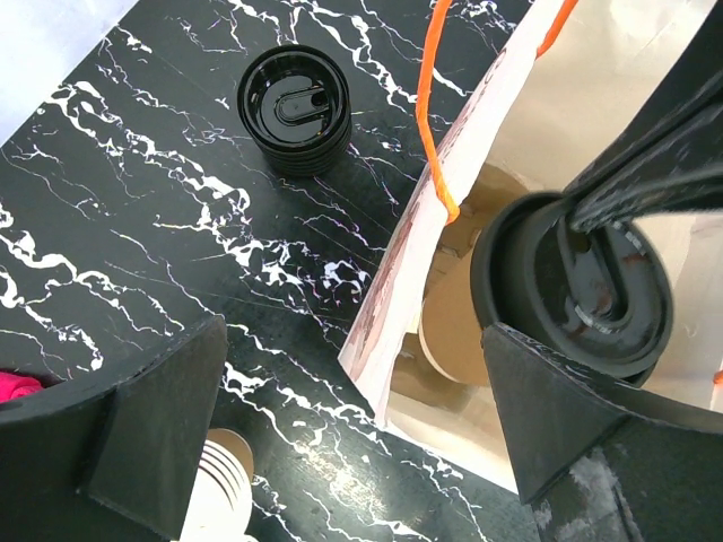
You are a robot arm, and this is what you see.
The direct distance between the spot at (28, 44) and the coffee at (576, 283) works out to 46.2 cm.
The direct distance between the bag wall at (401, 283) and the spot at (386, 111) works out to 31.4 cm.
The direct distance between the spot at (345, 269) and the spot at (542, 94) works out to 22.1 cm.
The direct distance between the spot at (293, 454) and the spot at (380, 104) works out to 34.4 cm.
